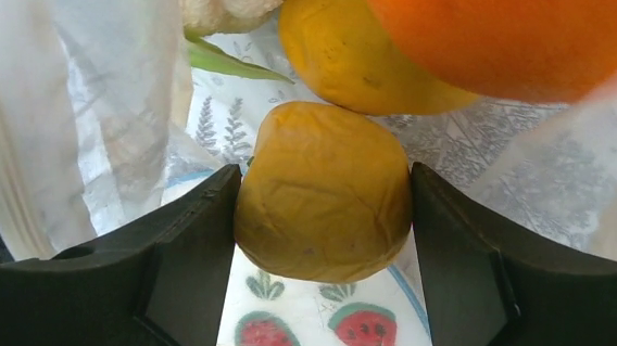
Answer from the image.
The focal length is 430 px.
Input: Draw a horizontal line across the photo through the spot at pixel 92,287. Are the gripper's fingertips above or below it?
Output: above
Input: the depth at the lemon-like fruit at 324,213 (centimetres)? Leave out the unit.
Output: 12.2
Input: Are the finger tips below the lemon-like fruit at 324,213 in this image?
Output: no
